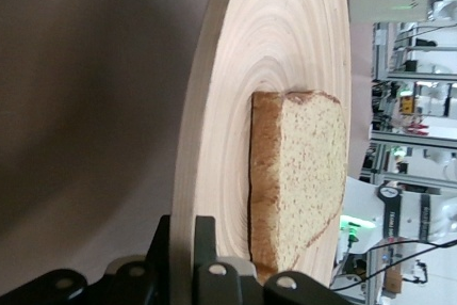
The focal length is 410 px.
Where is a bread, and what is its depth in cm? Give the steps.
Pixel: (299, 171)
Endpoints: (297, 92), (297, 263)
Apparent size = 263 - 92 = 171 px
Actual size ~ 11.1 cm
Depth = focal length * actual size / apparent size = 410 * 11.1 / 171 = 26.6 cm
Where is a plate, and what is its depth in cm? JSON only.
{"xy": [283, 31], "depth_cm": 25.8}
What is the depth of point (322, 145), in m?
0.29
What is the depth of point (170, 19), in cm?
29.7
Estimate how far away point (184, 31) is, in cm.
31.5
